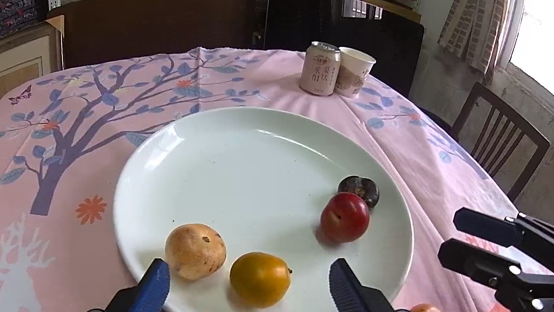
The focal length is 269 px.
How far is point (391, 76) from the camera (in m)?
1.260
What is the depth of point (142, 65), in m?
0.457
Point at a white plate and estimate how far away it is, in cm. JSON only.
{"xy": [253, 152], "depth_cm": 29.0}
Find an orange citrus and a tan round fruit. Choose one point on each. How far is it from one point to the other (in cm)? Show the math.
Orange citrus: pixel (260, 279), depth ~ 15.4 cm
Tan round fruit: pixel (195, 251), depth ~ 16.0 cm
Gap in the image plane ~ 4.3 cm
Depth gap = 16.0 - 15.4 = 0.6 cm
Straight-line distance = sqrt(gap in the image plane**2 + depth gap**2) = sqrt(4.3**2 + 0.6**2) = 4.3 cm
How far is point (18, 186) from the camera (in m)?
0.221
